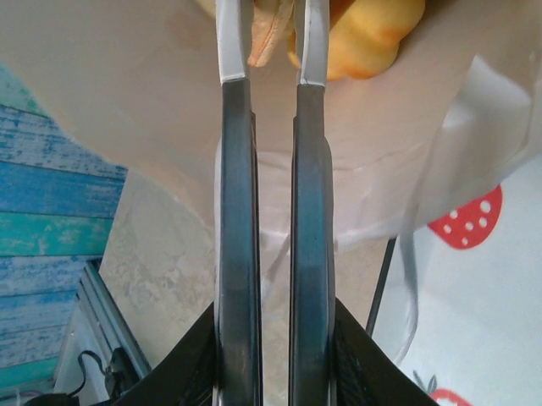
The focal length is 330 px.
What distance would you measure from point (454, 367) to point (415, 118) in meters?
0.147

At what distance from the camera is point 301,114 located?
0.090 meters

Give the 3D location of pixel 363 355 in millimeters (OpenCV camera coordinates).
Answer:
(18, 31, 65)

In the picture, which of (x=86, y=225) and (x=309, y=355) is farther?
(x=86, y=225)

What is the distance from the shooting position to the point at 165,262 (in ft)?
1.428

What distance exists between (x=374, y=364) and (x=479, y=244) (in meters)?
0.162

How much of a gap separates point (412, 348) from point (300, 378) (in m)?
0.166

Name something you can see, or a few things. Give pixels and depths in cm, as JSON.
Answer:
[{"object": "tray", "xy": [483, 330], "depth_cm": 18.4}, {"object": "yellow-gold roll", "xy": [373, 34], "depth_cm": 18.0}]

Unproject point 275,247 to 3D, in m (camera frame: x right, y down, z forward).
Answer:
(0.004, 0.039, 0.279)

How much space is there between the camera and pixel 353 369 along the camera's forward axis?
0.067 m

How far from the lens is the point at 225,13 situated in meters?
0.093

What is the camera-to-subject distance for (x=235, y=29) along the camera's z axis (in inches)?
3.63

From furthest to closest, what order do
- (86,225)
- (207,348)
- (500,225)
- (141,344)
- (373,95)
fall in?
(86,225) → (141,344) → (373,95) → (500,225) → (207,348)

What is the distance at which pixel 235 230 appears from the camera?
0.268ft

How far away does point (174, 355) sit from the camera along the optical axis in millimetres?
66

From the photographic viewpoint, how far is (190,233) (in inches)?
15.83

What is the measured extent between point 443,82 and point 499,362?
0.156 meters
